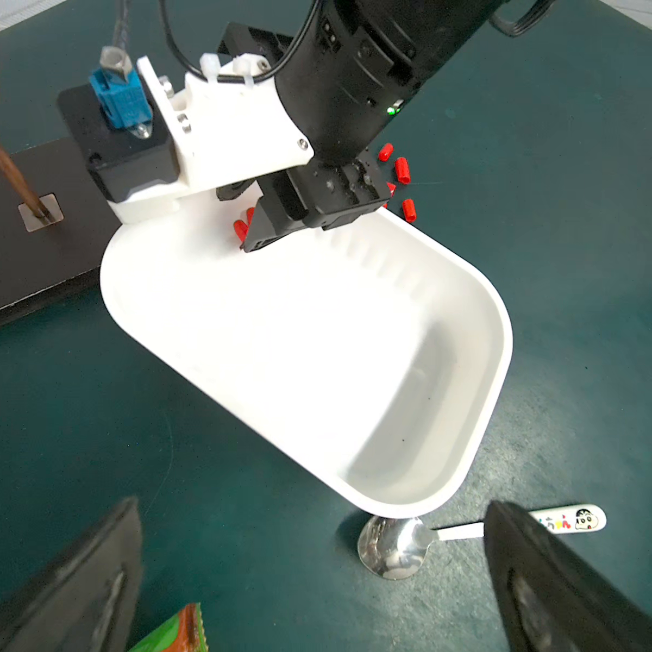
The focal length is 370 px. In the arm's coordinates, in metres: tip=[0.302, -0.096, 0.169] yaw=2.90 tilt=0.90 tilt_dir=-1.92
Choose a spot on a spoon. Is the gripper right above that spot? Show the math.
Spoon: pixel (394, 541)
Spot straight below the gripper: (287, 505)
Error right in the image ≈ 0.064 m
Error up in the image ≈ -0.018 m
Image right, in the arm's axes = (cos(yaw), sin(yaw)) = (cos(2.90), sin(2.90)) = (-0.971, 0.239)
Image up, in the arm's axes = (-sin(yaw), cos(yaw)) = (-0.239, -0.971)
Move = error right × image right + error up × image up = 0.064 × (-0.971, 0.239) + (-0.018) × (-0.239, -0.971) = (-0.058, 0.033) m
New position = tip + move = (0.302, -0.096) + (-0.058, 0.033) = (0.244, -0.063) m
Length of the move = √((-0.058)² + 0.033²) = 0.067 m
Lined up (within 0.02 m)? 0.067 ≥ 0.02, so no
